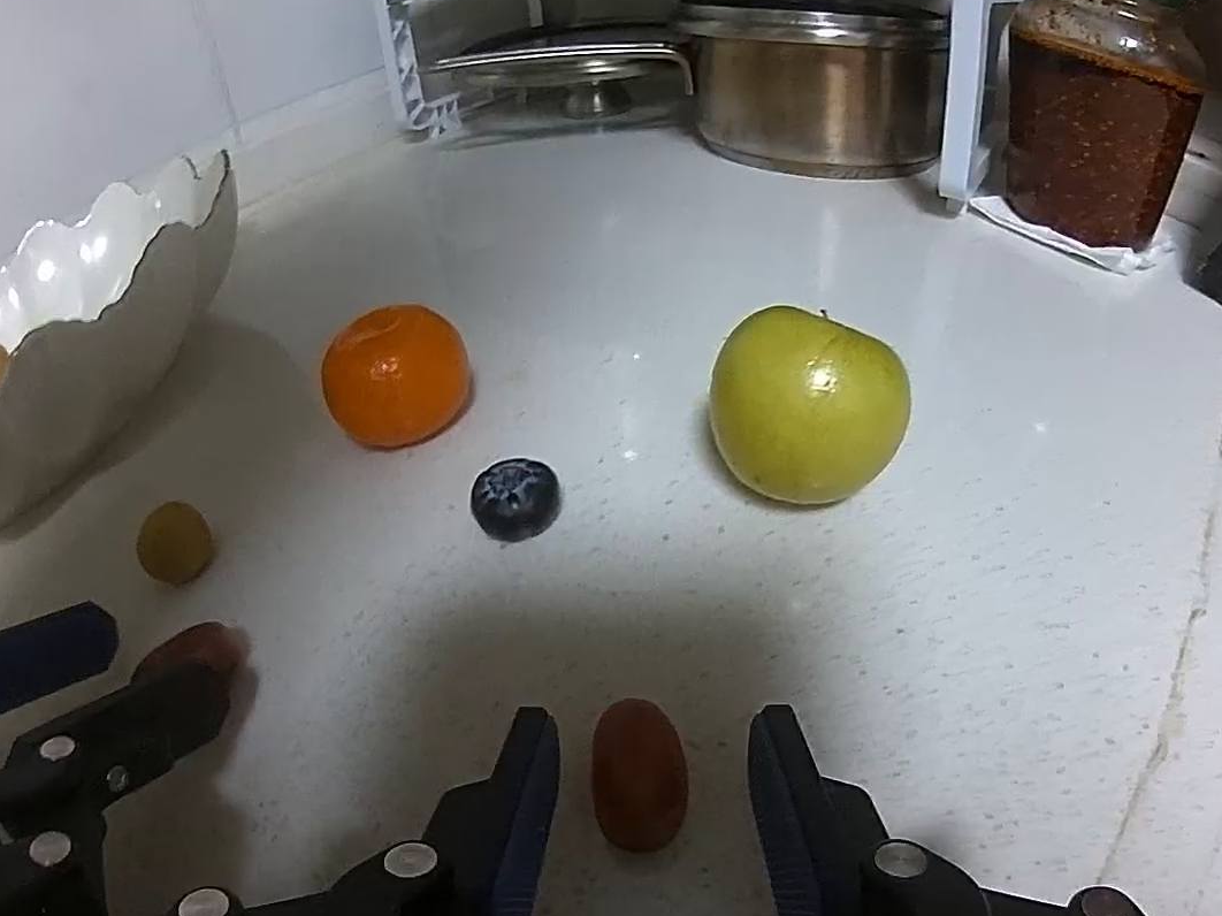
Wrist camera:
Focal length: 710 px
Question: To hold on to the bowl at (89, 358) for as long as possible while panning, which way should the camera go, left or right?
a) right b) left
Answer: b

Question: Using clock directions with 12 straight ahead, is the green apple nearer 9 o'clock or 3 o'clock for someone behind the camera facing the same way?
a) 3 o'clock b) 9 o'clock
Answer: a

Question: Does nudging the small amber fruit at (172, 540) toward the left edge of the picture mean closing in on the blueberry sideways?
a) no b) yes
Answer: a

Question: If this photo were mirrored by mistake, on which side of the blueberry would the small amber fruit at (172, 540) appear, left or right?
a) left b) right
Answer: b

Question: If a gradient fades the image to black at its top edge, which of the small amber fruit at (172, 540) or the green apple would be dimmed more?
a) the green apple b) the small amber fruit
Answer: a

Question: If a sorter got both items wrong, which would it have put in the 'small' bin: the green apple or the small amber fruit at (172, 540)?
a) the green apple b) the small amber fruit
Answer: a

